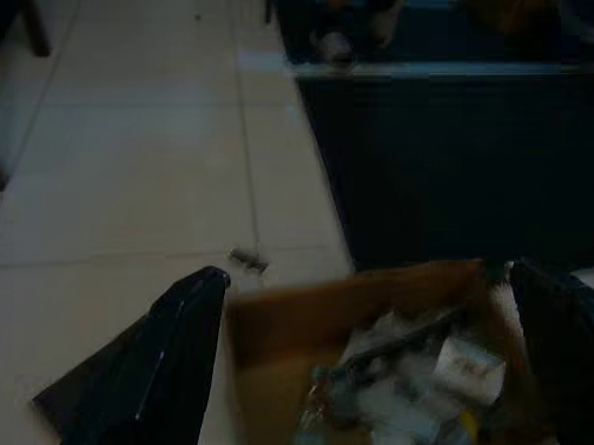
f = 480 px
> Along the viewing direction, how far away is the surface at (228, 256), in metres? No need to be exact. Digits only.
1.00
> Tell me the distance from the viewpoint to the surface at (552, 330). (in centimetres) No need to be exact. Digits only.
9
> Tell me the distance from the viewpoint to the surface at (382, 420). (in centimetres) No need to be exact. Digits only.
78
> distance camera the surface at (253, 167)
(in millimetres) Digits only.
1179
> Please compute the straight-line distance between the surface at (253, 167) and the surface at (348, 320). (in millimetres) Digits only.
490
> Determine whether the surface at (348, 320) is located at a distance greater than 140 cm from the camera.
No.
